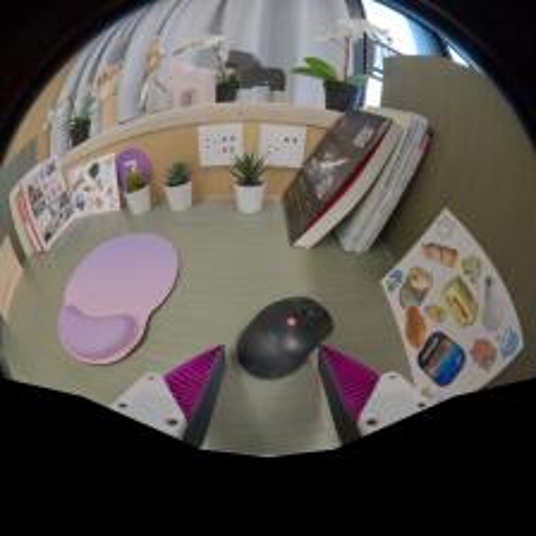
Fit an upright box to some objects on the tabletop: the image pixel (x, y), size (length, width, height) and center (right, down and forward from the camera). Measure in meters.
1. black computer mouse: [285, 333]; [0.094, 0.060, 0.041]; [0.016, 0.069, 0.195] m

